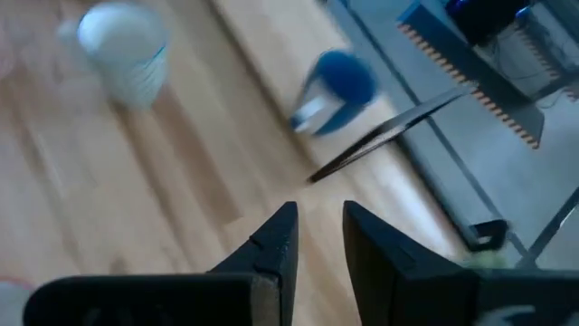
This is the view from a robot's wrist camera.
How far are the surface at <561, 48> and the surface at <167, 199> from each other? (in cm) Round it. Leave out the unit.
302
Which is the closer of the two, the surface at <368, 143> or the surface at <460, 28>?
surface at <368, 143>
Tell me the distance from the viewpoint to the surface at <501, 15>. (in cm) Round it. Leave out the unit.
221
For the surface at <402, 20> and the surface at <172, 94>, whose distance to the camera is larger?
surface at <402, 20>
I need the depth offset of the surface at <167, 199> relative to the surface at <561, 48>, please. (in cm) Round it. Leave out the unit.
-185
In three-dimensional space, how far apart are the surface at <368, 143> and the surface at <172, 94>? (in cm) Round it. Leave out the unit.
30
